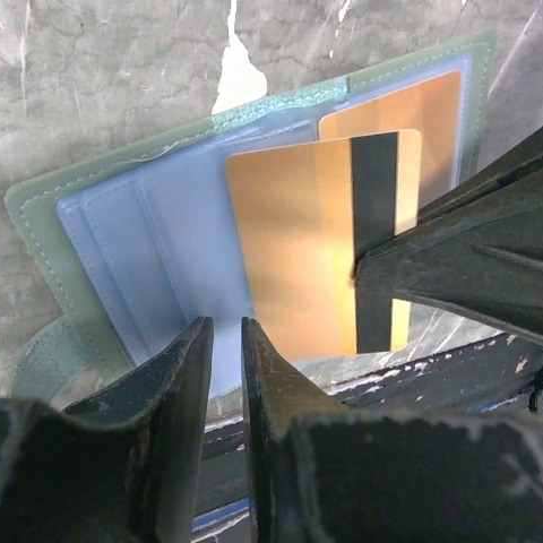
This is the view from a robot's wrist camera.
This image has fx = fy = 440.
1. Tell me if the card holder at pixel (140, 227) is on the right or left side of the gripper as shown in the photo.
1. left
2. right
1
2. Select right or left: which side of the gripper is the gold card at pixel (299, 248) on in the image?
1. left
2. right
2
